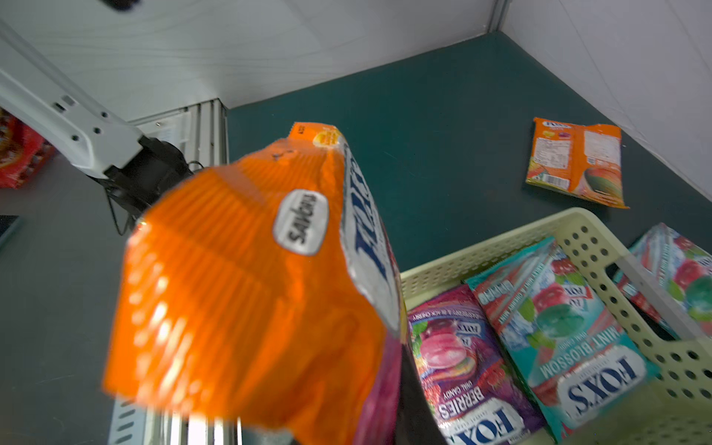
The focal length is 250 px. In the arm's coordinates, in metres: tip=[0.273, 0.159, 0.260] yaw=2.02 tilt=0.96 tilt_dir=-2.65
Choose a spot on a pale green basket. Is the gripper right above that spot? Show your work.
Pale green basket: pixel (482, 254)
Going straight down, the gripper lands at: (378, 361)
Offset right in the image ≈ 0.126 m
Offset up in the image ≈ 0.104 m
Image right, in the arm's axes = (cos(yaw), sin(yaw)) = (cos(2.02), sin(2.02)) = (-0.434, 0.901)
Image up, in the arm's axes = (-sin(yaw), cos(yaw)) = (-0.901, -0.434)
Move = offset right × image right + offset up × image up = 0.126 × (-0.434, 0.901) + 0.104 × (-0.901, -0.434) = (-0.148, 0.068) m
Target = tip + move = (0.273, 0.159) + (-0.148, 0.068) = (0.125, 0.227) m
Distance to move = √((-0.148)² + 0.068²) = 0.163 m
Lined up (within 0.02 m)? 0.163 ≥ 0.02, so no
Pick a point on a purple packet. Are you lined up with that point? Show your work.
Purple packet: pixel (462, 358)
Going straight down, the gripper lands at: (378, 361)
Offset right in the image ≈ 0.092 m
Offset up in the image ≈ 0.004 m
Image right, in the arm's axes = (cos(yaw), sin(yaw)) = (cos(2.02), sin(2.02)) = (-0.434, 0.901)
Image up, in the arm's axes = (-sin(yaw), cos(yaw)) = (-0.901, -0.434)
Move = offset right × image right + offset up × image up = 0.092 × (-0.434, 0.901) + 0.004 × (-0.901, -0.434) = (-0.044, 0.081) m
Target = tip + move = (0.273, 0.159) + (-0.044, 0.081) = (0.229, 0.240) m
Distance to move = √((-0.044)² + 0.081²) = 0.092 m
Lined up (within 0.02 m)? 0.092 ≥ 0.02, so no
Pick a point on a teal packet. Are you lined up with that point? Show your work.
Teal packet: pixel (558, 327)
Going straight down, the gripper lands at: (378, 361)
Offset right in the image ≈ 0.195 m
Offset up in the image ≈ 0.031 m
Image right, in the arm's axes = (cos(yaw), sin(yaw)) = (cos(2.02), sin(2.02)) = (-0.434, 0.901)
Image up, in the arm's axes = (-sin(yaw), cos(yaw)) = (-0.901, -0.434)
Move = offset right × image right + offset up × image up = 0.195 × (-0.434, 0.901) + 0.031 × (-0.901, -0.434) = (-0.113, 0.162) m
Target = tip + move = (0.273, 0.159) + (-0.113, 0.162) = (0.160, 0.321) m
Distance to move = √((-0.113)² + 0.162²) = 0.198 m
Lined up (within 0.02 m)? 0.198 ≥ 0.02, so no
